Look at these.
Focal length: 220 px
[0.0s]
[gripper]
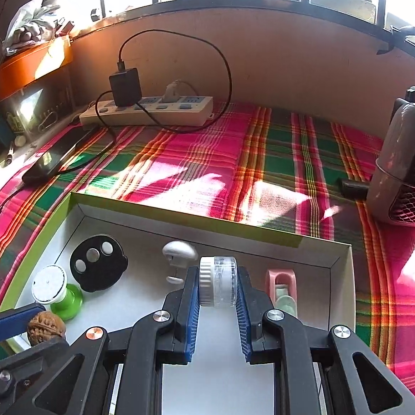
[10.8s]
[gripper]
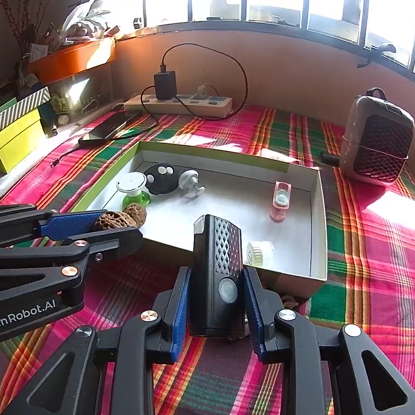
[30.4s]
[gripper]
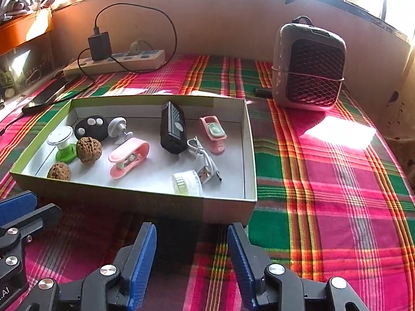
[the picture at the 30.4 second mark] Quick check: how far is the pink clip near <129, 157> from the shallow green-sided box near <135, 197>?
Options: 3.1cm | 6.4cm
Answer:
6.4cm
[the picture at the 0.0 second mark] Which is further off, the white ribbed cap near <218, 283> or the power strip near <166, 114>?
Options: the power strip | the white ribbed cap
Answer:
the power strip
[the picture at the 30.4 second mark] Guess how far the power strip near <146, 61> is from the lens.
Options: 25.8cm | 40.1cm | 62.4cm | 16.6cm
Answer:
40.1cm
